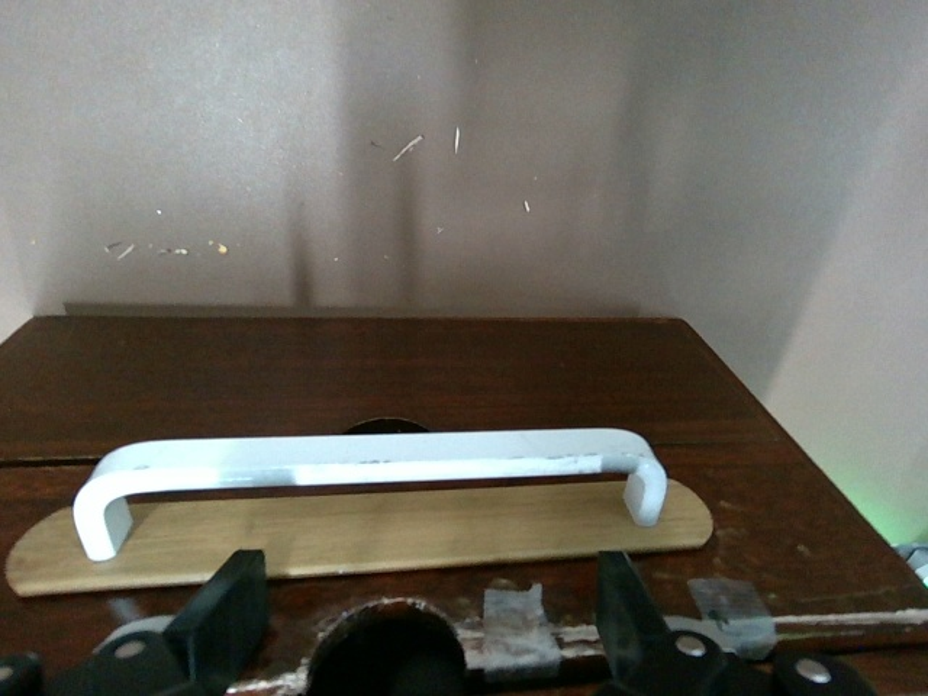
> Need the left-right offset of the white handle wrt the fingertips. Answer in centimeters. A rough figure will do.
3 left
